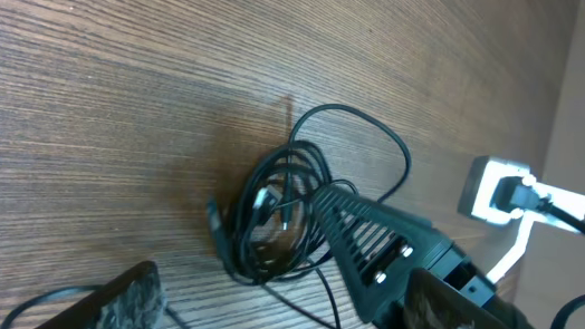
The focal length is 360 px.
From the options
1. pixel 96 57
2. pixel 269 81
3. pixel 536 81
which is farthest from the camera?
pixel 536 81

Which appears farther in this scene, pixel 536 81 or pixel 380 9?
pixel 536 81

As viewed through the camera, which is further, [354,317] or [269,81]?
[354,317]

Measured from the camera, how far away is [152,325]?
0.090m

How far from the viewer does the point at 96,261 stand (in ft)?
0.634

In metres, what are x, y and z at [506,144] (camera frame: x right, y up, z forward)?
(0.349, 0.033, 0.590)

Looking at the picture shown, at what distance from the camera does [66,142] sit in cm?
17.3

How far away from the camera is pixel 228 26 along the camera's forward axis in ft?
0.723

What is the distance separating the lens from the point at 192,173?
0.222 metres

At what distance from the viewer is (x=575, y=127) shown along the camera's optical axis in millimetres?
741

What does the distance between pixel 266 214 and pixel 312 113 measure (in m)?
0.085

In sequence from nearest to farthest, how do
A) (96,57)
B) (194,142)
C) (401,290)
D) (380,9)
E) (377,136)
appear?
(96,57) < (401,290) < (194,142) < (380,9) < (377,136)

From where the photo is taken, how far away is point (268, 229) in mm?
273

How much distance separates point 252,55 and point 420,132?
23.5 cm

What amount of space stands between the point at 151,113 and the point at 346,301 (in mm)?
264

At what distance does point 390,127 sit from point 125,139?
25.0 centimetres

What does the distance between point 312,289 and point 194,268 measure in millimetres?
124

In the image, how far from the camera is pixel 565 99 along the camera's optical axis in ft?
2.478

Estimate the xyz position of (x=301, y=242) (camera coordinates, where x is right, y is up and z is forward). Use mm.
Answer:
(8, -63, 296)

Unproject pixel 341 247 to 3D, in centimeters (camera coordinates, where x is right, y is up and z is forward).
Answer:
(2.8, -4.8, 21.4)

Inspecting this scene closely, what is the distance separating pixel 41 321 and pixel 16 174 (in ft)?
0.251

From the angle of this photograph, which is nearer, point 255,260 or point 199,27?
point 199,27

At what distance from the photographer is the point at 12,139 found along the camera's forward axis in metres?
0.159
